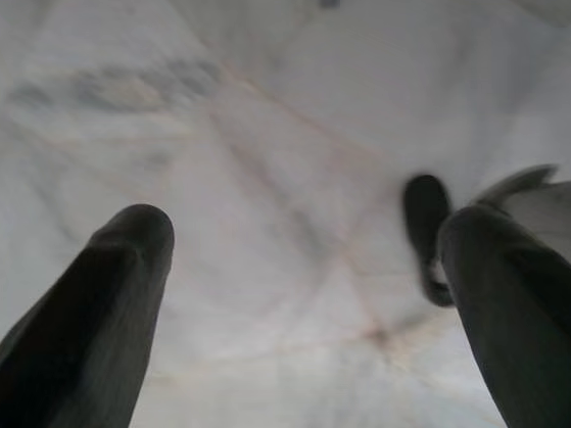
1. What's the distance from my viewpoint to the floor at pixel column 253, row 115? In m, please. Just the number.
0.595
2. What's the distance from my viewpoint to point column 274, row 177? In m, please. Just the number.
0.602
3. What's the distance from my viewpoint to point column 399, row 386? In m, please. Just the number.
0.609
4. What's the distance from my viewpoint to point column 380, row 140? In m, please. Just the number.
0.578
